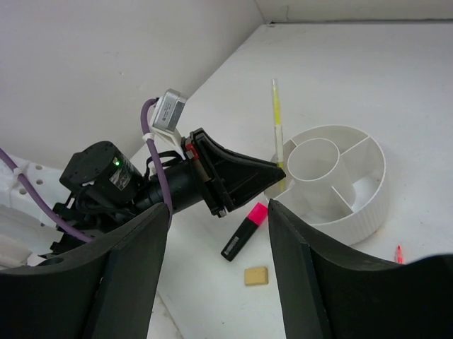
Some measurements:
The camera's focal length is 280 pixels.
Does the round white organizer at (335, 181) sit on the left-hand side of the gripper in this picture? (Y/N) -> N
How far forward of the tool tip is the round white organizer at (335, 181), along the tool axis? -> The round white organizer at (335, 181) is 112 millimetres ahead.
